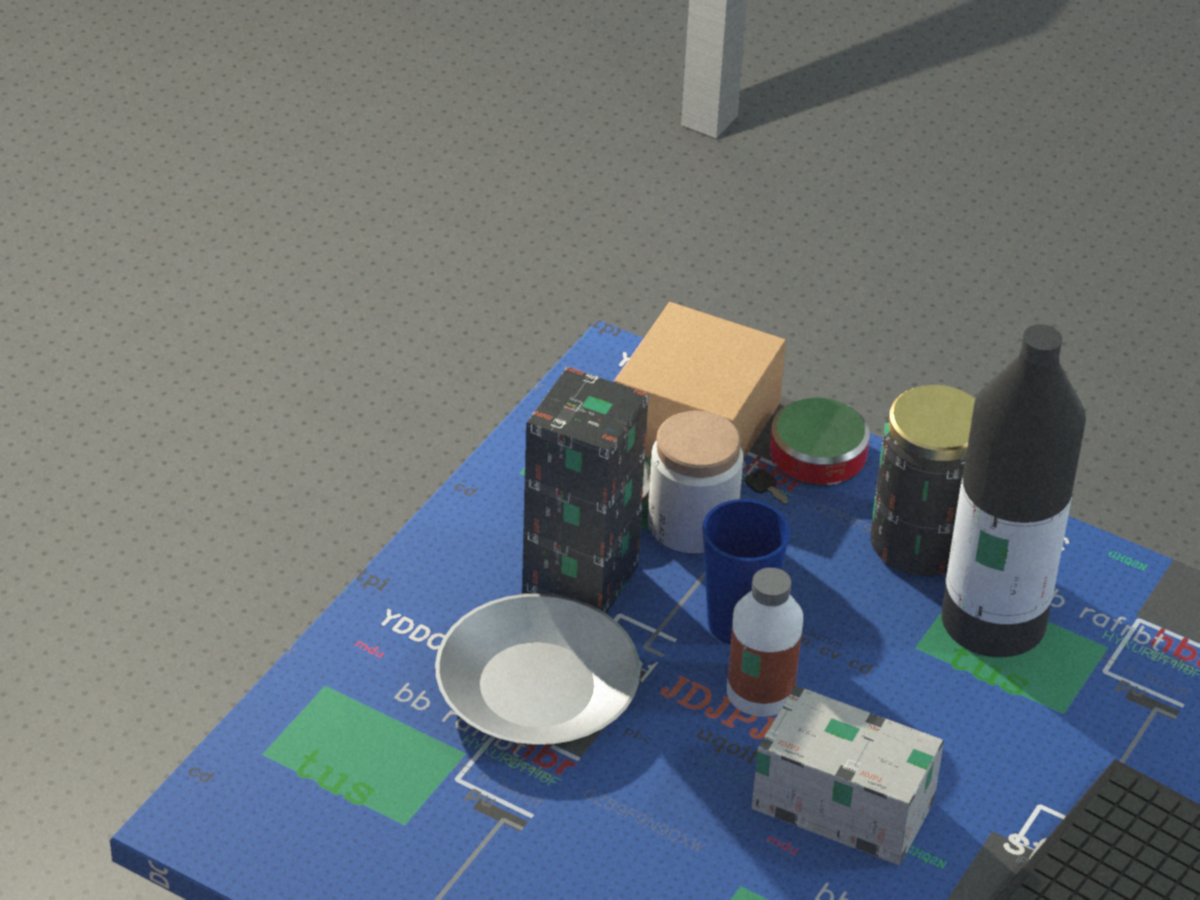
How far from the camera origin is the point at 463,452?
3.81m

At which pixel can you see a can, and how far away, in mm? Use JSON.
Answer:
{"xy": [819, 442], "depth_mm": 2726}

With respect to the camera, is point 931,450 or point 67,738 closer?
point 931,450

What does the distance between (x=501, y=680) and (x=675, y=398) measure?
31.0 centimetres

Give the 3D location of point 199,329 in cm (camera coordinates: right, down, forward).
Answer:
(-50.2, -15.1, 395.9)

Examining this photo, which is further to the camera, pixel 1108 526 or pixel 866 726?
pixel 1108 526

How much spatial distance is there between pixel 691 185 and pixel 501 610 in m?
1.70

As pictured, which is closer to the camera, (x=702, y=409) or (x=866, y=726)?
(x=866, y=726)

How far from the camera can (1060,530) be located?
2.52 m

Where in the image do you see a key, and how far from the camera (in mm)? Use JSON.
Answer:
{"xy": [764, 484], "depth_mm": 2731}

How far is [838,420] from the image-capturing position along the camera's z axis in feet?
9.01

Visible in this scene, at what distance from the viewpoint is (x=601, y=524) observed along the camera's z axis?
252.9 cm

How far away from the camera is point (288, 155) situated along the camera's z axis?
422.2 centimetres

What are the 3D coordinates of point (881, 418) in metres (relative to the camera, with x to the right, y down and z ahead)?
(0.346, -0.039, 3.882)

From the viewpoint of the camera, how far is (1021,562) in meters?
2.52

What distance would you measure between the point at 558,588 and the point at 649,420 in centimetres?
20.2

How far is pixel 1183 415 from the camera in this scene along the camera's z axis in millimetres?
3905

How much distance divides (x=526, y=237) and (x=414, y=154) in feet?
0.75

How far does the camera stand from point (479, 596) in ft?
8.61
